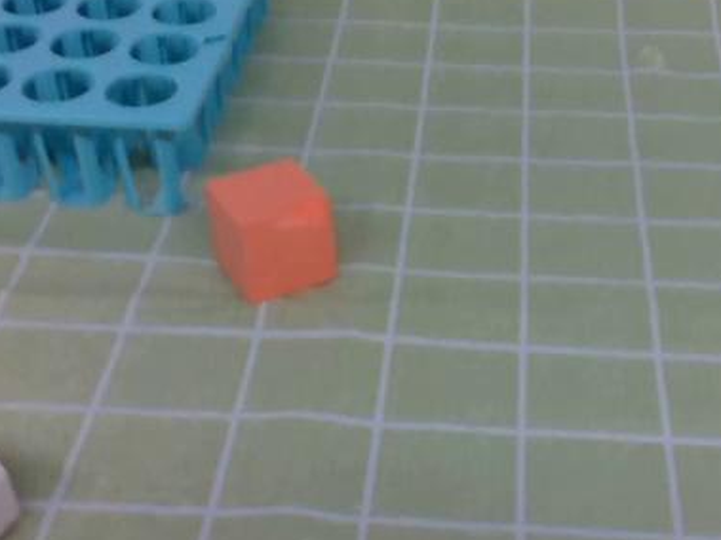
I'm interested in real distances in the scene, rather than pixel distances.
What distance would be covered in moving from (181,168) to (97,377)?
0.401ft

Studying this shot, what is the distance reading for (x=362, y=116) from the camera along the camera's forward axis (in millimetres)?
537

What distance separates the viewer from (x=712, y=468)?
1.210 ft

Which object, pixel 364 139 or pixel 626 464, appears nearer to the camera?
pixel 626 464

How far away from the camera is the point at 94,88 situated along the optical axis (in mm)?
470

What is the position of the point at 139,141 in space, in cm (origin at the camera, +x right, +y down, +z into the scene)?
(-9.5, -5.6, 50.8)

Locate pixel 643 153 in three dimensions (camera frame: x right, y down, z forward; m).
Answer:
(0.127, -0.053, 0.510)

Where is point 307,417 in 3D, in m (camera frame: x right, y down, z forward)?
(-0.018, 0.050, 0.392)

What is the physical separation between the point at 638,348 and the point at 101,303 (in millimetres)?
200

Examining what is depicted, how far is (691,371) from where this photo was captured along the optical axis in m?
0.403

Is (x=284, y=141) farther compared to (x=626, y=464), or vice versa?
(x=284, y=141)

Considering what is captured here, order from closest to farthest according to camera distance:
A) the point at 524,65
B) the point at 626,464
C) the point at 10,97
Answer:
the point at 626,464 < the point at 10,97 < the point at 524,65

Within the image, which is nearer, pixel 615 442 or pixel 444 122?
pixel 615 442

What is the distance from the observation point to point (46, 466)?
14.90 inches

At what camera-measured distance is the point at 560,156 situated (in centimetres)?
51.0

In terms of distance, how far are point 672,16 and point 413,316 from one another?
0.900 feet

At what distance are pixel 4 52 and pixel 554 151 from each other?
245mm

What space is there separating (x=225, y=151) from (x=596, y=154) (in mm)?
166

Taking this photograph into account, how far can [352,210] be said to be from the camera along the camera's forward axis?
19.01 inches

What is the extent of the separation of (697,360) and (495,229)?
4.08 inches

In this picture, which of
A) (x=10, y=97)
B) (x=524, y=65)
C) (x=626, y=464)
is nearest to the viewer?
(x=626, y=464)

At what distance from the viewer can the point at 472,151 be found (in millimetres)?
514

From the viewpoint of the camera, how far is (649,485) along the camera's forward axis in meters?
0.364
